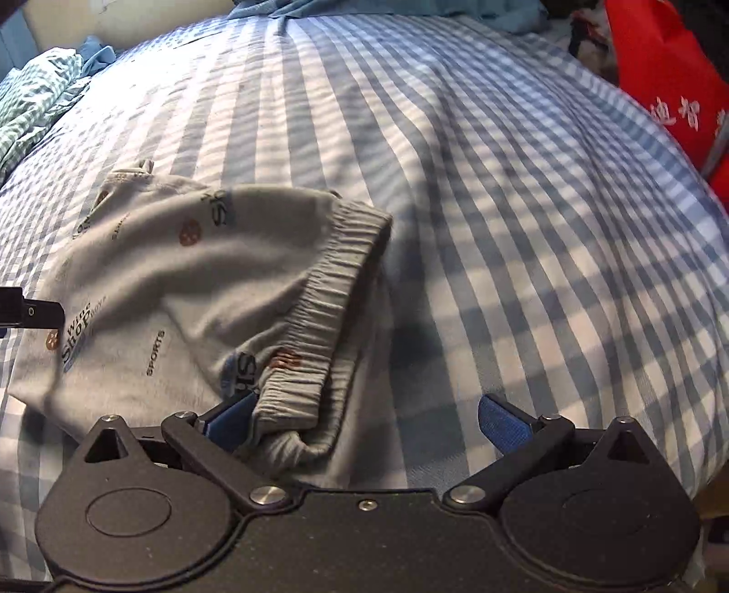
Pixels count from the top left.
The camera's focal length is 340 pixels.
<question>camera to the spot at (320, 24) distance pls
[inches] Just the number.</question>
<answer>21.3</answer>
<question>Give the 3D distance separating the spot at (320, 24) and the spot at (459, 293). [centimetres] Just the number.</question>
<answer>72.6</answer>
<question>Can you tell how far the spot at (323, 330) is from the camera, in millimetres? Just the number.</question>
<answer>156</answer>
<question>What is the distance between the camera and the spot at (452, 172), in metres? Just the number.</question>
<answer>0.266</answer>
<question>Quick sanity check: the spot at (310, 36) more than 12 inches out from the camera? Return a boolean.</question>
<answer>true</answer>
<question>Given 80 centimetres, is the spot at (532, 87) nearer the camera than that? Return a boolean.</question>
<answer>true</answer>
